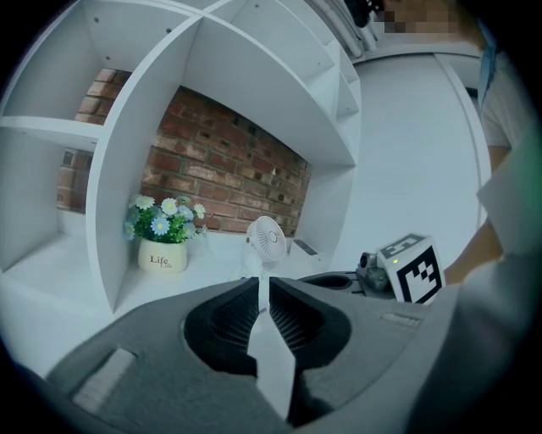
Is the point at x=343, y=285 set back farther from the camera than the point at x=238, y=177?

No.

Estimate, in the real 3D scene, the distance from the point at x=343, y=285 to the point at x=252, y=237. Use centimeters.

Around 25.4 centimeters.

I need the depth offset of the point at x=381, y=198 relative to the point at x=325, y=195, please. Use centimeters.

Around -18.5 centimeters.

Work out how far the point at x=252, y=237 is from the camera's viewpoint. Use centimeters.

Around 35.6 centimeters.

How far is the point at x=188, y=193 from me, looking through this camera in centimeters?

Around 39.6 centimeters.

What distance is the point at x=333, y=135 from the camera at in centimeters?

Around 36.1 centimeters.

